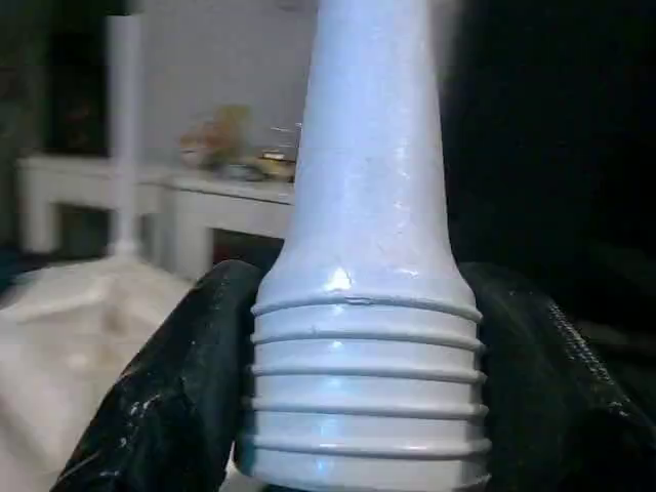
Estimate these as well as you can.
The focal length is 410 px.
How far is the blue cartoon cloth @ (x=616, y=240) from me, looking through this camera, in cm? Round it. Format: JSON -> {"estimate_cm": null}
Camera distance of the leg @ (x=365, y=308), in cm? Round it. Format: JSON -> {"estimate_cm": 7}
